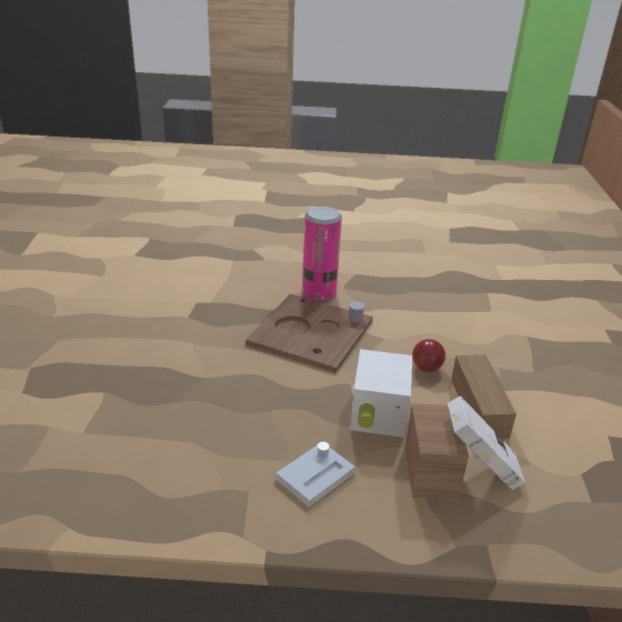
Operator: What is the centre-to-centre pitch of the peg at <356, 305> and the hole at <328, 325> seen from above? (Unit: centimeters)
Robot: 4 cm
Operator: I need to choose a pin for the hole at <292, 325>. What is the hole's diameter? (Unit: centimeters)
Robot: 5 cm
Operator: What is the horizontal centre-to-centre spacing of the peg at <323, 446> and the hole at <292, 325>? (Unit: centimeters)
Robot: 25 cm
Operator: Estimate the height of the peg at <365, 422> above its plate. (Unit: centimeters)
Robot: 2 cm
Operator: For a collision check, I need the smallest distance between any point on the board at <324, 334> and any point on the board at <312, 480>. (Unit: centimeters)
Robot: 14 cm
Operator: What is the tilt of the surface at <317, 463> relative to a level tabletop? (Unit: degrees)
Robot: 0°
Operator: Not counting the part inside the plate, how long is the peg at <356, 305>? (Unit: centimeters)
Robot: 2 cm
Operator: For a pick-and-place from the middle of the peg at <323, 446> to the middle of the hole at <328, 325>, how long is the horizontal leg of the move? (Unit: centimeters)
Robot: 25 cm
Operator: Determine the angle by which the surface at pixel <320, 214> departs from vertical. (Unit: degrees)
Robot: 88°
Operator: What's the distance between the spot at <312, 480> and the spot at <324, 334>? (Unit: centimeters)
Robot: 26 cm
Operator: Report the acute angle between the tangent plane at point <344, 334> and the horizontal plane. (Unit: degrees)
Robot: 0°
